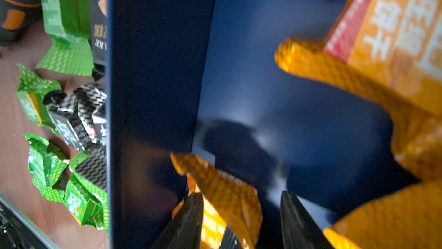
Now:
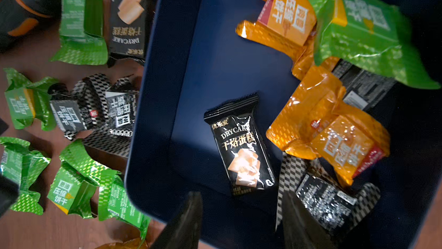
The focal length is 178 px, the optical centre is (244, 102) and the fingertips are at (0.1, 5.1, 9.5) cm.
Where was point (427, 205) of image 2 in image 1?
out of view
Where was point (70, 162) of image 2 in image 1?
[78, 177]
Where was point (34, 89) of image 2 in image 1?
[37, 93]
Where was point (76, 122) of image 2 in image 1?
[73, 140]
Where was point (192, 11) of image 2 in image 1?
[198, 10]
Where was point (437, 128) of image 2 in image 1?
out of view
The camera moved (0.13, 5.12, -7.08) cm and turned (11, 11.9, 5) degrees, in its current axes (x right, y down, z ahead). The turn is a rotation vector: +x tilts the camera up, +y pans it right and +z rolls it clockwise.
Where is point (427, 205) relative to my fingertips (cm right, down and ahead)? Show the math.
In image 1: out of view, so can't triangulate
Depth ≈ 9.7 cm
Right of the camera ≈ 10.0 cm
Down from the camera ≈ 5.3 cm
Offset = (right, down, depth) - fingertips = (10.0, 5.3, 9.7) - (0.1, 5.1, 9.5) = (9.9, 0.2, 0.2) cm
Between the fingers? no
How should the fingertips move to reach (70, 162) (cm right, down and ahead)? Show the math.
In image 1: (78, 177)
Lens distortion: small
Without the rotation = (78, 177) rotated by (-11, -11.9, -5) degrees = (-31, 276)
Disparity in y = 276 - 162 = 114 px
Pixels from centre = 276 - 102 = 174 px
Depth = (focal length * move down - pixels from centre * move ahead) / disparity = (178 * 5.12 - 174 * (-7.08)) / 114 = (911.36 - (-1231.92)) / 114 = 2143.28 / 114 = 18.8 cm
Right of the camera ≈ -18.4 cm
Down from the camera ≈ 6.0 cm
Offset = (right, down, depth) - fingertips = (-18.4, 6.0, 18.8) - (0.1, 5.1, 9.5) = (-18.5, 0.9, 9.3) cm
Between the fingers? no
